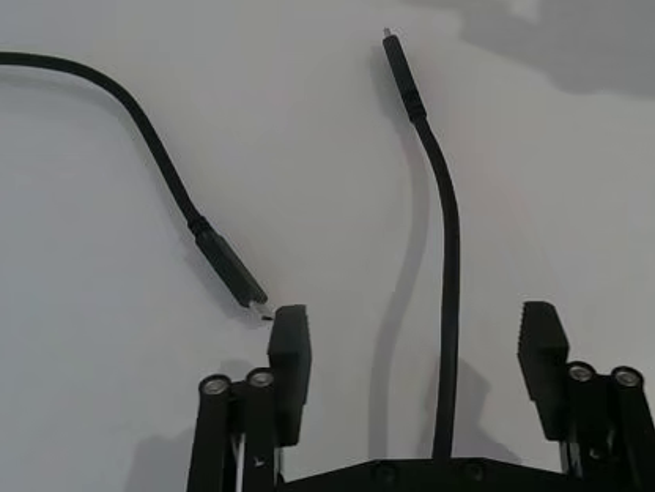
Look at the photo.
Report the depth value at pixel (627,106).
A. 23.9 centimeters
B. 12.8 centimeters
A
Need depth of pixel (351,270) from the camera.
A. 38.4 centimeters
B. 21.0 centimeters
B
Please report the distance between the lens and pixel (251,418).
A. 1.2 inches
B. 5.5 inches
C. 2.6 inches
B
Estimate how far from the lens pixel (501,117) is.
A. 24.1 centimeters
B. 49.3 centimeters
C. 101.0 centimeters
A
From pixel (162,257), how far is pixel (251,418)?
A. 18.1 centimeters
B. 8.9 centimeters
B
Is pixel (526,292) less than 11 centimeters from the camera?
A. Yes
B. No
B
